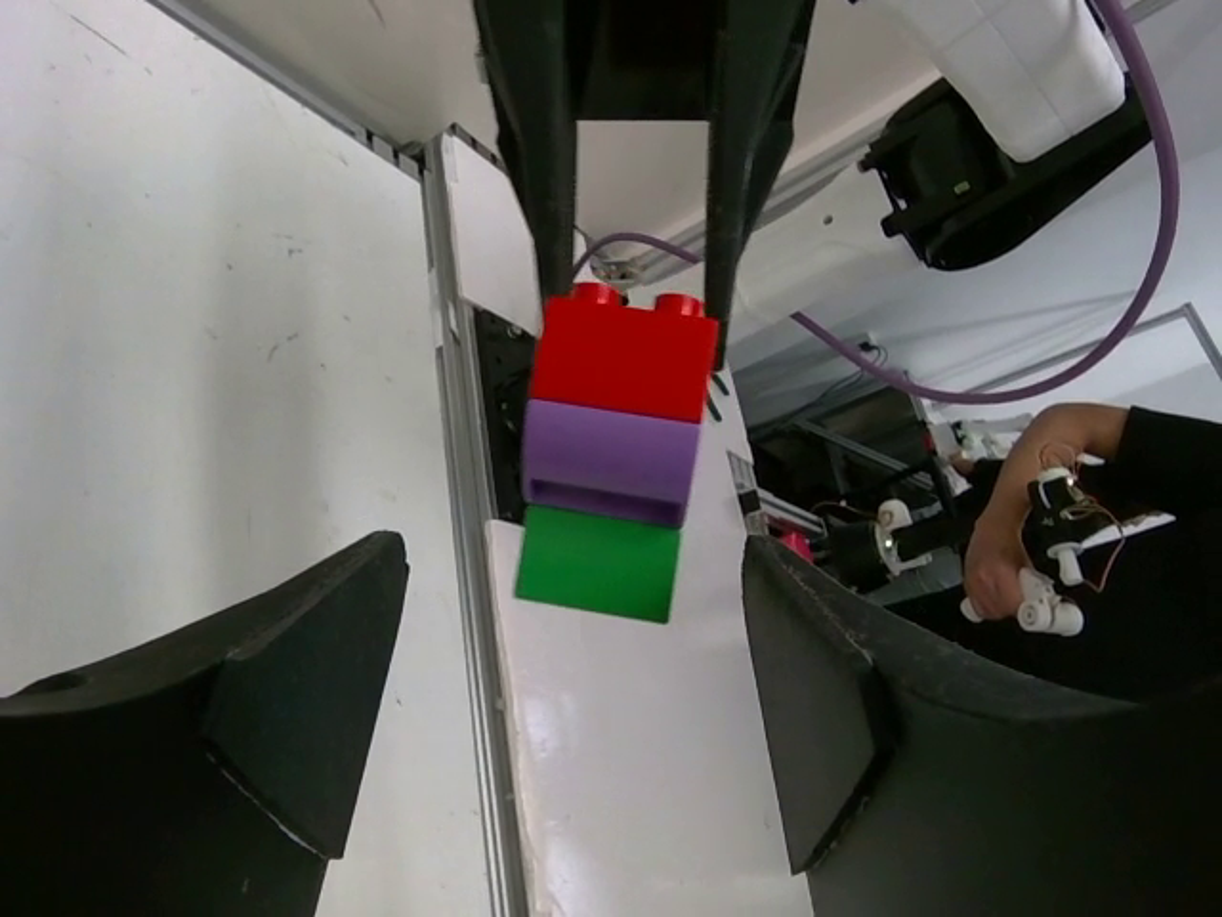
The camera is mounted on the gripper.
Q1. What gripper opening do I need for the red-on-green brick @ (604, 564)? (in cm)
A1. That'd be about 2 centimetres.

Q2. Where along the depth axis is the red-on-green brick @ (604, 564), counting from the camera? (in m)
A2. About 0.15 metres.

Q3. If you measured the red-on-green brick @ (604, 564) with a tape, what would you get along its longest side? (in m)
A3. Looks like 0.03 metres.

